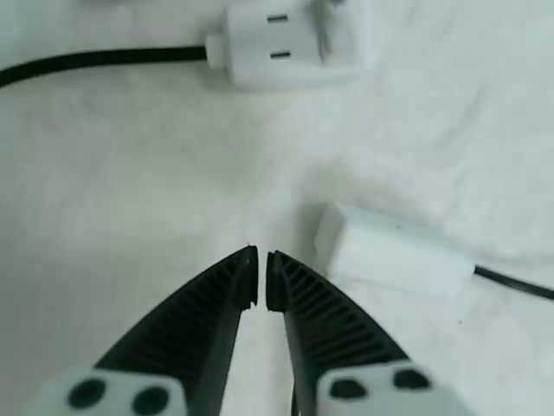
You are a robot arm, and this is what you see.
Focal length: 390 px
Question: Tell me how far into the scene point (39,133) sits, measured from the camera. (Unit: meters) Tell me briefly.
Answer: Roughly 0.153m from the viewpoint.

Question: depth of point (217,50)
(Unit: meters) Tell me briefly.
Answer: 0.149m or so.

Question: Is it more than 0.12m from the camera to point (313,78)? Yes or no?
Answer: yes

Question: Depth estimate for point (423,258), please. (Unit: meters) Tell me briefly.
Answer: Somewhere near 0.151m.

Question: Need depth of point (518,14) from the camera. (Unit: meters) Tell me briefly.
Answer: Roughly 0.150m.

